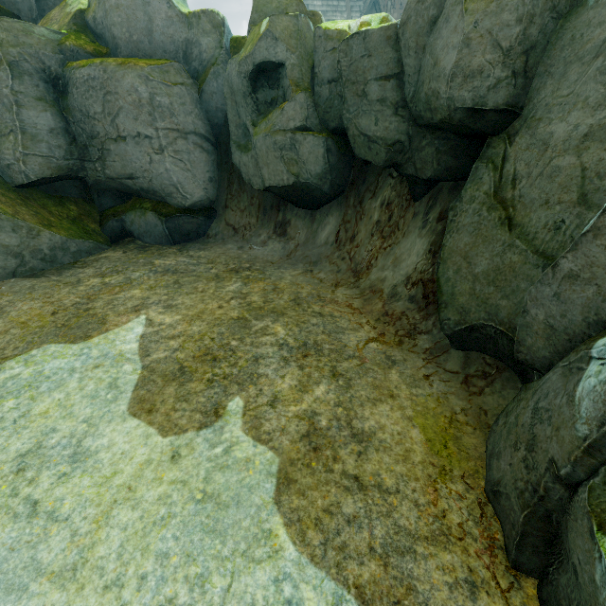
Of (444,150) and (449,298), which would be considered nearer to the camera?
(449,298)

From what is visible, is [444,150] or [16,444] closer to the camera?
[16,444]

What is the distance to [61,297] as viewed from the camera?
8.46 m

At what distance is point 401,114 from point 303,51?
13.0 ft

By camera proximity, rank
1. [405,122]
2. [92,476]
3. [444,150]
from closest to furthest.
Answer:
[92,476] → [444,150] → [405,122]

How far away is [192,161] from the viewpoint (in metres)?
11.3

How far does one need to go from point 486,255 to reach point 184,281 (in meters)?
7.93

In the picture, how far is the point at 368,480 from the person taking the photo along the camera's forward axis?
13.6ft

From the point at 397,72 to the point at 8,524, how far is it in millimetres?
9949

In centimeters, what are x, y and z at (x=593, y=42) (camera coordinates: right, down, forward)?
(389, -350, 407)

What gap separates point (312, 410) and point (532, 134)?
18.7 ft

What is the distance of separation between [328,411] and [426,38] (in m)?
6.96

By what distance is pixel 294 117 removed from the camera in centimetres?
870

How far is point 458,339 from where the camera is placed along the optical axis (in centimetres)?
582

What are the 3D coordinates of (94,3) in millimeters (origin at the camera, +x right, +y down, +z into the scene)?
(-6901, -9906, 10016)

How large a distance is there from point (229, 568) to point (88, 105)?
13537mm

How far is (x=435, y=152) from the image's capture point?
6.47 meters

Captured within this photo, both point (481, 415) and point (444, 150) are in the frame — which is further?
point (444, 150)

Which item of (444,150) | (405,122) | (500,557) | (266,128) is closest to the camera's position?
(500,557)

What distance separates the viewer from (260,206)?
39.5ft

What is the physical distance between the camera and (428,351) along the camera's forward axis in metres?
6.31

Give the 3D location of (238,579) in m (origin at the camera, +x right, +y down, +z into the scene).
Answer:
(-0.70, 2.97, 3.26)

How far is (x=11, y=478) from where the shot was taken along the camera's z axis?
4.19 m
